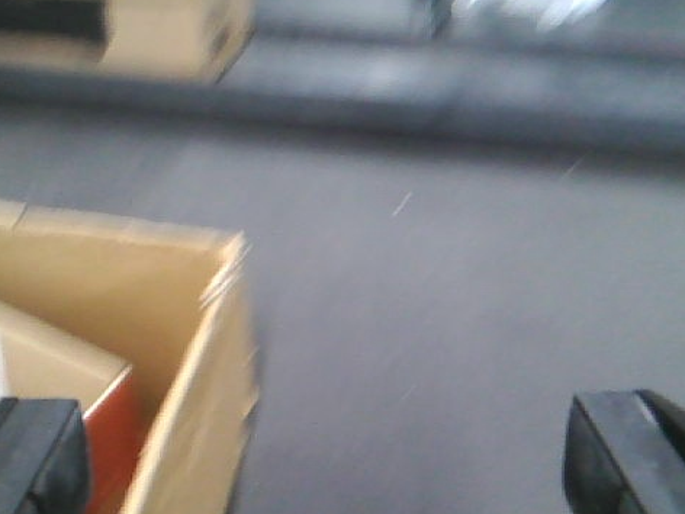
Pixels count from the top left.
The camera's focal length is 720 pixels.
Prompt: ok so the spot at x=180, y=2 and the spot at x=600, y=466, which one is further away from the camera in this shot
Response: the spot at x=180, y=2

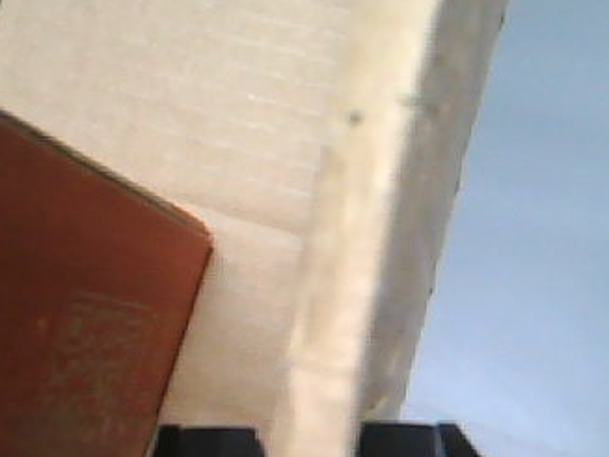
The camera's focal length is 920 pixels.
Prompt: ok so the spot at x=246, y=152 and the spot at x=399, y=112, which one is further away from the camera in this shot
Response: the spot at x=246, y=152

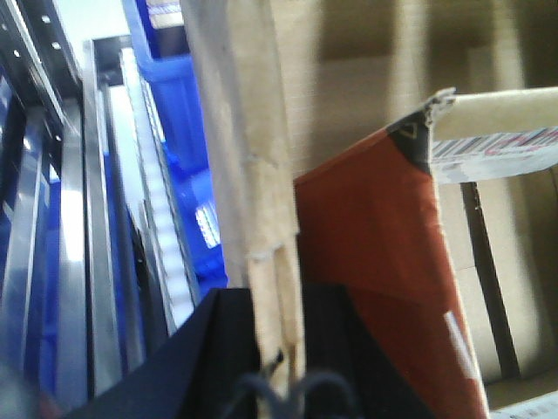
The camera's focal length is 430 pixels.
Prompt: ok so the open cardboard box seen at x=252, y=175 and the spot at x=513, y=333, which one is further away from the camera in this shot
Response: the spot at x=513, y=333

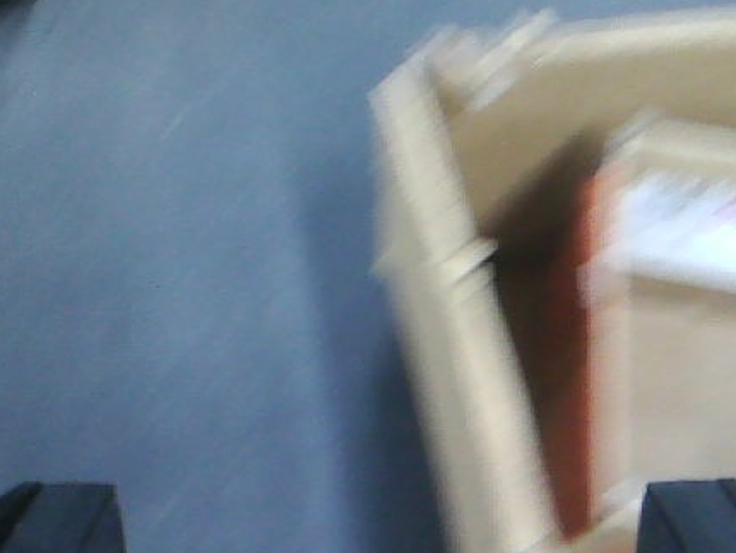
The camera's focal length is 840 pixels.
Prompt: ok so the spot at x=291, y=64 and the spot at x=195, y=495, which one is further away from the camera in this shot
Response: the spot at x=291, y=64

